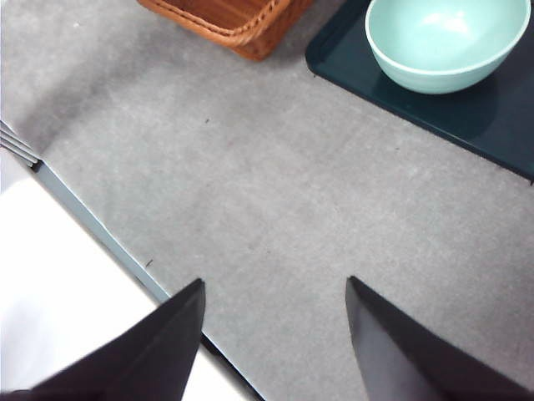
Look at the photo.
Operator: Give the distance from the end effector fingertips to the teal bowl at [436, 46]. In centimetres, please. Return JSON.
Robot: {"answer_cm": 32.5}
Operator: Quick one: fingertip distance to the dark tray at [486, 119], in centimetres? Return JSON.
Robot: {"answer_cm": 27.8}
